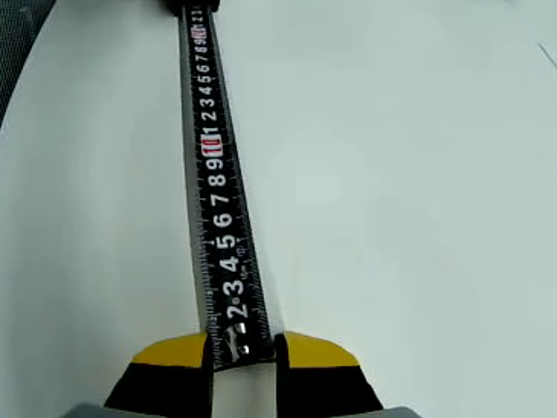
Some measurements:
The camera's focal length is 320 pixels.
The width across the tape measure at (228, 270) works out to 25mm.
